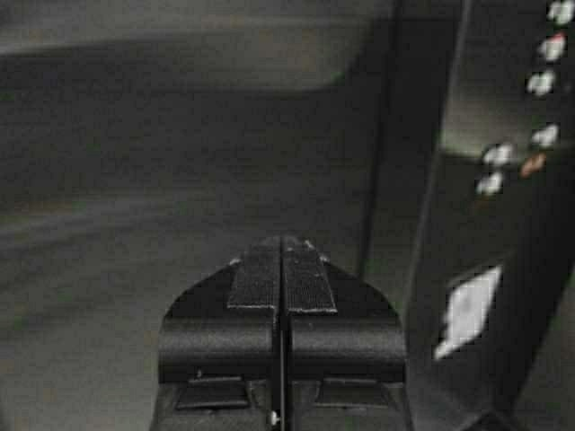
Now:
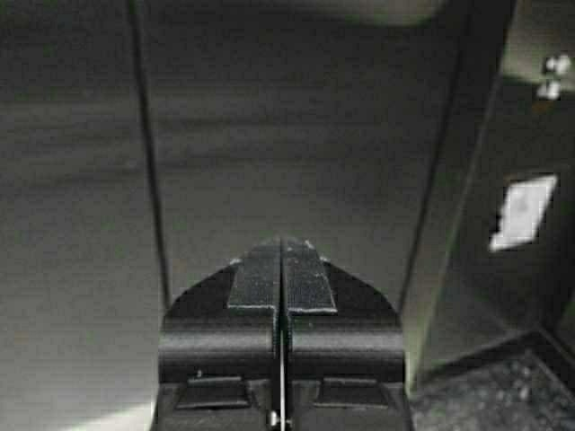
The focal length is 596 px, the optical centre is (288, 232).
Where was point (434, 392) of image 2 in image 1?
out of view
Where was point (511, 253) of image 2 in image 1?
[458, 353]
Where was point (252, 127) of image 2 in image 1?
[116, 287]
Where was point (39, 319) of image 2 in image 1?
out of view
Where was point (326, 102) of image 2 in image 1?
[215, 236]
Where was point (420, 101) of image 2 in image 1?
[336, 210]
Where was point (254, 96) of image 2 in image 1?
[113, 250]
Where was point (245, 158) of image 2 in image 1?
[114, 324]
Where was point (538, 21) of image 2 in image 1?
[472, 111]
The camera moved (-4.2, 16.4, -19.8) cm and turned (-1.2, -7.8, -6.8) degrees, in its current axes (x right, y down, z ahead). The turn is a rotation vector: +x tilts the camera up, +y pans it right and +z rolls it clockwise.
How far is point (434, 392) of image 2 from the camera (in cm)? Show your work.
Match in image 1: out of view, so can't triangulate
Depth by eye ≈ 125.1 cm
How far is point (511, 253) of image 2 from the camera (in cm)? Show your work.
Match in image 1: (458, 353)
Lens distortion: small
Without the rotation = (458, 353) rotated by (1.2, 7.8, 6.8) degrees = (533, 371)
Disparity in y = 371 − 253 = 118 px
Pixels from centre = 371 − 232 = 139 px
Depth = (focal length × move down − pixels from centre × move ahead) ÷ disparity = (596 × 16.4 − 139 × (-19.8)) ÷ 118 = (9774.4 − (-2752.2)) ÷ 118 = 12526.6 ÷ 118 = 106.2 cm
